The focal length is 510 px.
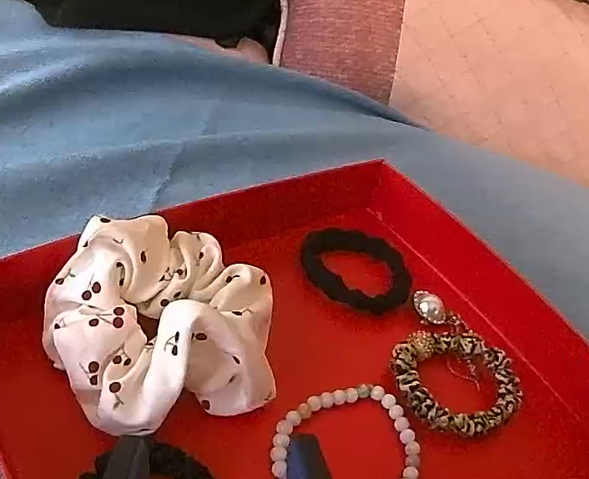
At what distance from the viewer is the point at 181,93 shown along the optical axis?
36.4 cm

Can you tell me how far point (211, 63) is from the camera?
38.5cm

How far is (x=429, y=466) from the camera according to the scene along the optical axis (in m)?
0.18

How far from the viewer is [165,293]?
0.587ft

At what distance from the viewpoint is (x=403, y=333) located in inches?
9.22

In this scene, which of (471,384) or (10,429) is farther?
(471,384)

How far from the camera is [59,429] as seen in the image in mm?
154

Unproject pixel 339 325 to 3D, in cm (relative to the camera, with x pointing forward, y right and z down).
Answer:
(22.8, 2.1, 3.8)

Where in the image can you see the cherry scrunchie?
(157,328)

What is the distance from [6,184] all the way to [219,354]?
0.524 ft

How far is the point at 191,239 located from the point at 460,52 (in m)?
0.36

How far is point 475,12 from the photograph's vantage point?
1.423 ft

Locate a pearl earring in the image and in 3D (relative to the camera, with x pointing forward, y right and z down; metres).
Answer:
(430, 307), at (0.243, 0.066, 0.031)

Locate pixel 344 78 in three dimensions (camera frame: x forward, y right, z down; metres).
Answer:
(0.467, 0.050, -0.152)

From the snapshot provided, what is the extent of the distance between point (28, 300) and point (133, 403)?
0.224 ft

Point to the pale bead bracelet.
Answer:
(349,445)

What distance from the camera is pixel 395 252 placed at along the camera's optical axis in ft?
0.87

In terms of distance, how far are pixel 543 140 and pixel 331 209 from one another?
322 mm

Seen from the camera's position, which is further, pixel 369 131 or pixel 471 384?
pixel 369 131

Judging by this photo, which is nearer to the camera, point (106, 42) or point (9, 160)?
point (9, 160)
